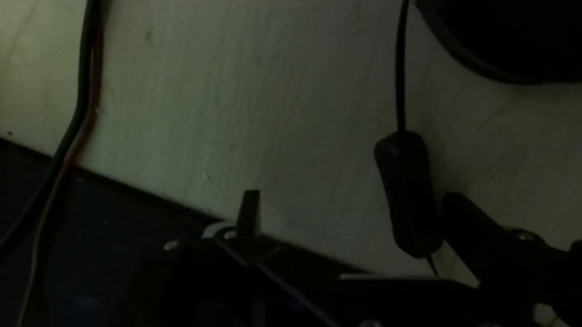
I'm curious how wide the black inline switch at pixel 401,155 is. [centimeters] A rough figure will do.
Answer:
2
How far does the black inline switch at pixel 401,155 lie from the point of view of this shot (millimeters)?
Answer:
143
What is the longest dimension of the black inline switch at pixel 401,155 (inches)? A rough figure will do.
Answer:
2
